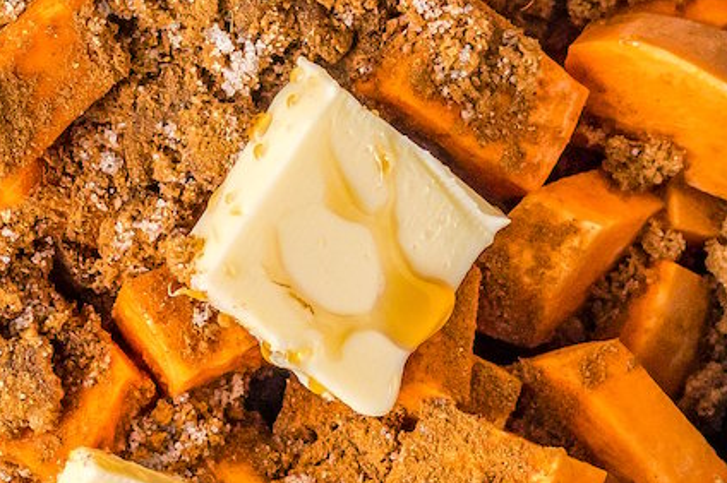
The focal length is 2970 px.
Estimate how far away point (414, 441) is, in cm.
38.4
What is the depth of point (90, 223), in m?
0.393
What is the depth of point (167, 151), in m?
0.390
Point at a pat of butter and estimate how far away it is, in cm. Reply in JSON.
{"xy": [338, 240], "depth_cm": 37.2}
